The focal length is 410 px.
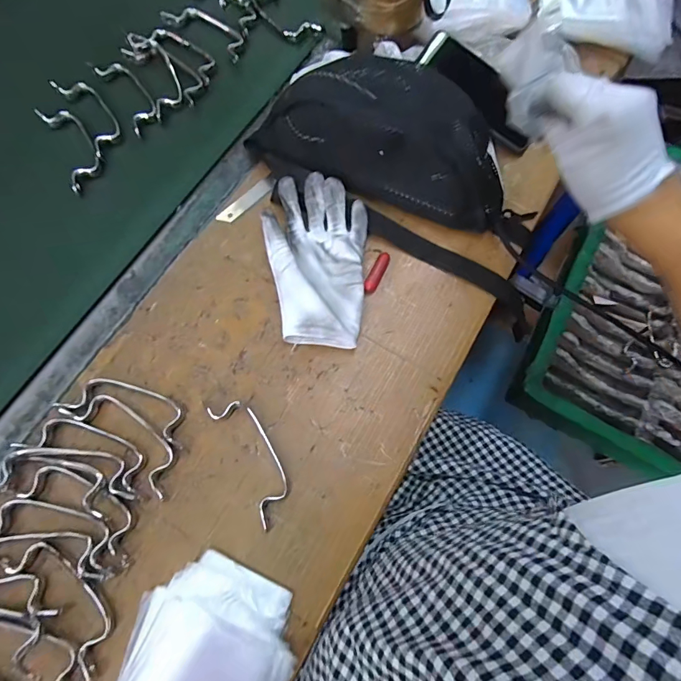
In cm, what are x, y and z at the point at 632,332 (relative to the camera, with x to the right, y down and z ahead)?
(46.1, -1.3, 64.3)

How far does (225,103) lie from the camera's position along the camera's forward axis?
0.51 m

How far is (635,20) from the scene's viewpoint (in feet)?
1.67

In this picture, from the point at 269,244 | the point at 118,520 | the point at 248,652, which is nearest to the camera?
the point at 248,652

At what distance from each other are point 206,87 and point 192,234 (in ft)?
0.68

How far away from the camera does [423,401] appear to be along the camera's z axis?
39.9 cm

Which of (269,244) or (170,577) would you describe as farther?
(269,244)

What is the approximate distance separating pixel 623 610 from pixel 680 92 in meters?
1.02

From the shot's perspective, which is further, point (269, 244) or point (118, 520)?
point (269, 244)

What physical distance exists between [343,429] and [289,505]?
0.273 feet

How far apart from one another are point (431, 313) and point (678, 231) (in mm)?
205

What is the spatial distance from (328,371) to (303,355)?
30 mm

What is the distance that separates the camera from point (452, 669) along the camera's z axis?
183mm

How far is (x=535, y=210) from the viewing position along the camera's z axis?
0.47m

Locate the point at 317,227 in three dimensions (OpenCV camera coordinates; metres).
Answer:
(-0.024, -0.120, 0.431)

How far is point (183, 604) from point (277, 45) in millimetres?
636

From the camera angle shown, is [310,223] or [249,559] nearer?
[249,559]

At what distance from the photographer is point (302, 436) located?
0.39 meters

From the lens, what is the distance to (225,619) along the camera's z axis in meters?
0.32

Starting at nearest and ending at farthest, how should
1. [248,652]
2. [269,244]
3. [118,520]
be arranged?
[248,652]
[118,520]
[269,244]

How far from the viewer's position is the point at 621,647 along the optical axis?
0.494 feet

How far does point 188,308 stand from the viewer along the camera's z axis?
42.0 cm

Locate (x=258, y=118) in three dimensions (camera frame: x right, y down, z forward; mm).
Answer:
(-100, -272, 499)
